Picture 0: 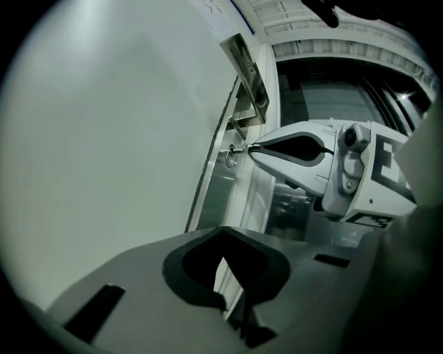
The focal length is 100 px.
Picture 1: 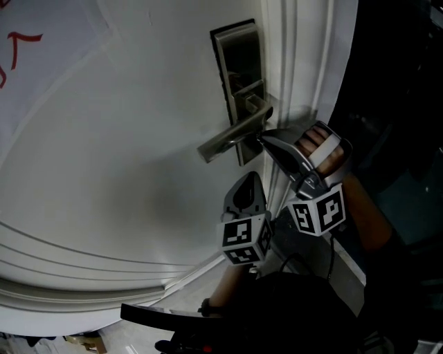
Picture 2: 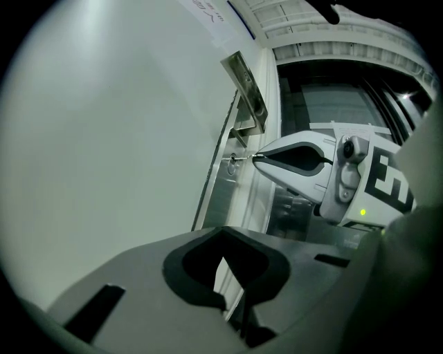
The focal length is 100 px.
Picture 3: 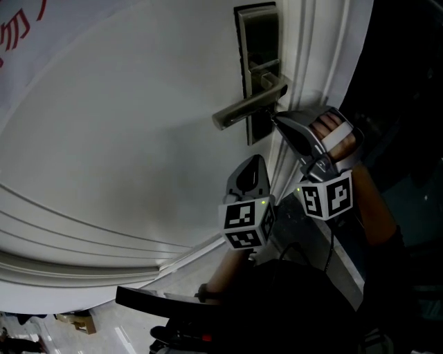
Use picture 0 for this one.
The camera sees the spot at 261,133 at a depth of 0.22 metres.
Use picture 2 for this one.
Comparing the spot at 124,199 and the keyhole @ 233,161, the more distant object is the keyhole @ 233,161.
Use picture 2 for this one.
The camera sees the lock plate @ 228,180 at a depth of 0.17 metres.
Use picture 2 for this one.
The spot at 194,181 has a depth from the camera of 0.14 metres.
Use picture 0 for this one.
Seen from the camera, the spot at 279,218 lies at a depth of 0.41 metres.
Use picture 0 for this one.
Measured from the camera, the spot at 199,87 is 0.12 metres away.
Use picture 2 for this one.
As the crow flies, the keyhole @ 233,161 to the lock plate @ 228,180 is 0.03 metres.
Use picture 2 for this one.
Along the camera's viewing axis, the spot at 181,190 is 0.12 metres out.
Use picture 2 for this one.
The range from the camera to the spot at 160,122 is 0.10 metres.
